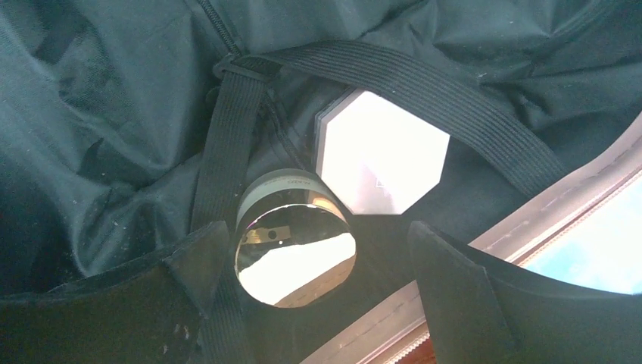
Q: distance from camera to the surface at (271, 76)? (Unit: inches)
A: 6.9 inches
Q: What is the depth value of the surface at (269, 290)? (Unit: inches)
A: 5.9 inches
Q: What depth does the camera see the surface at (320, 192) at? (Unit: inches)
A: 6.1 inches
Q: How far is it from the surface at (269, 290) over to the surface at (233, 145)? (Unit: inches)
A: 3.0 inches
